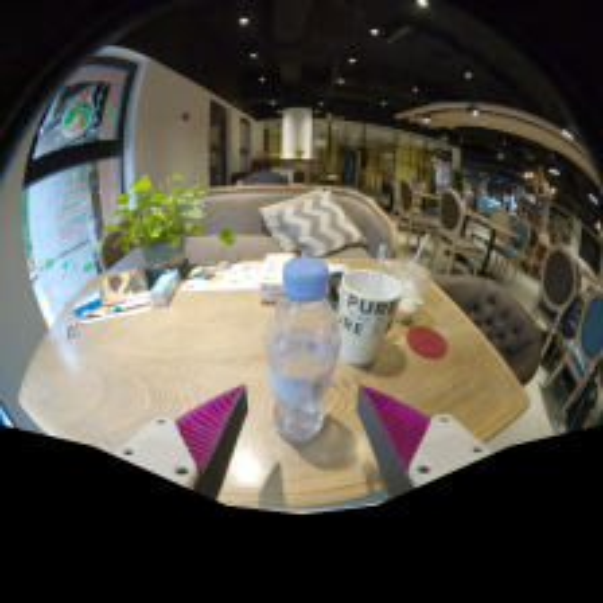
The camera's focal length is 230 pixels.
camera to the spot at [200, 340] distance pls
~39 centimeters
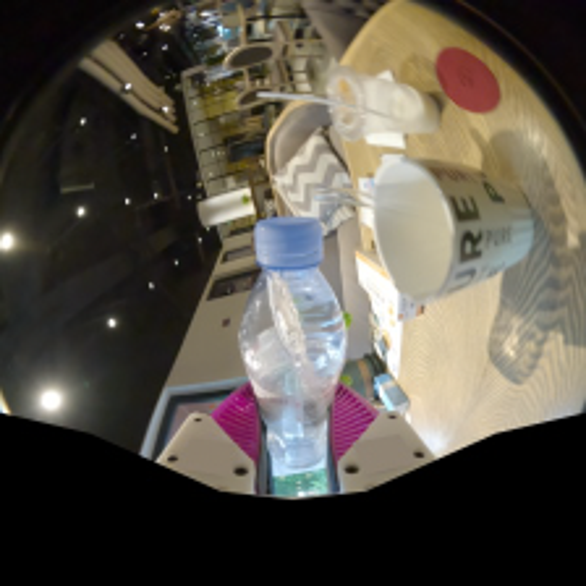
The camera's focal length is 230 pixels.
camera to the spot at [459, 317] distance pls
~23 centimeters
